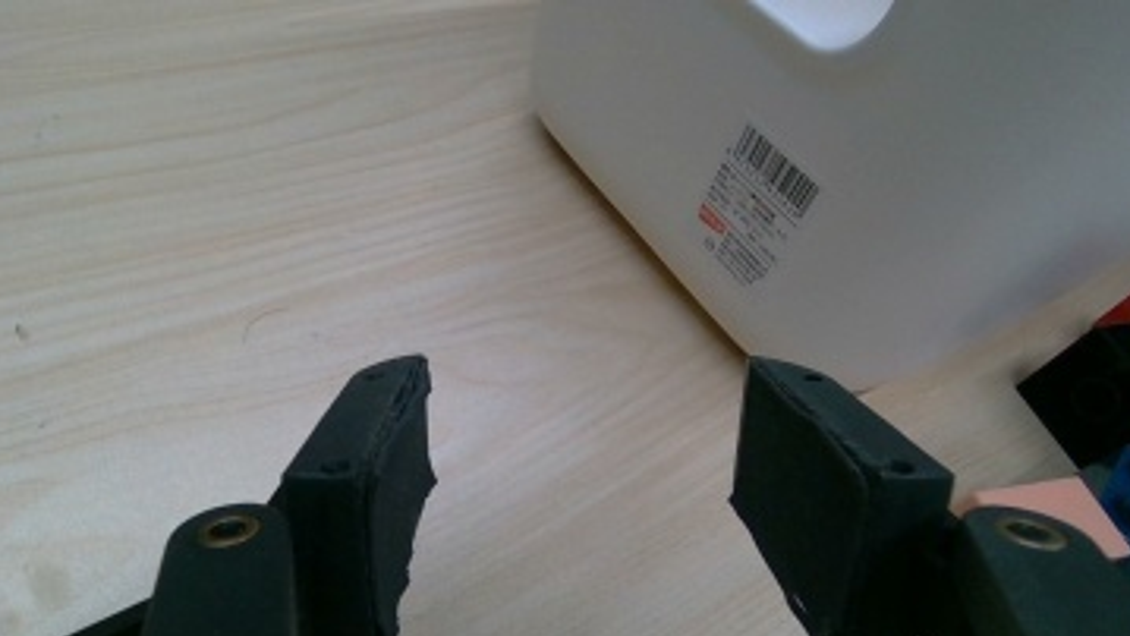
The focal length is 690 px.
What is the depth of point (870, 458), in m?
0.074
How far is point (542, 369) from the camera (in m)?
0.189
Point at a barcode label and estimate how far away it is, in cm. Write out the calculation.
Location: (757, 152)
Edge pixels: (744, 139), (811, 205)
Apparent span = √((811 - 744)² + (205 - 139)²) = 94 px
True span ≈ 2.3 cm
Distance = focal length × true span / apparent span = 690 × 2.3 / 94 = 16.9 cm
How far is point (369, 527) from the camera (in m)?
0.074
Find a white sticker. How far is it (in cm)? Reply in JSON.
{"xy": [763, 193], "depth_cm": 16.3}
